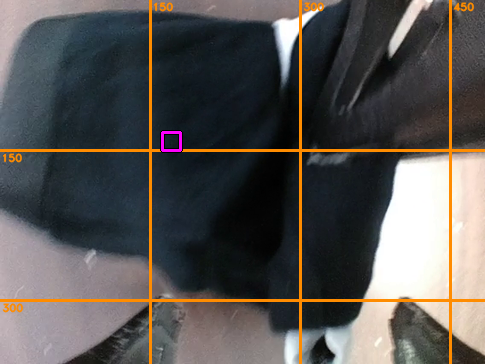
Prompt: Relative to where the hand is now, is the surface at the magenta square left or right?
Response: Left.

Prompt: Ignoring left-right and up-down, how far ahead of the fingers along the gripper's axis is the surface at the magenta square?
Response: 0.8 inches.

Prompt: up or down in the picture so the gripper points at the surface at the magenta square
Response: Up.

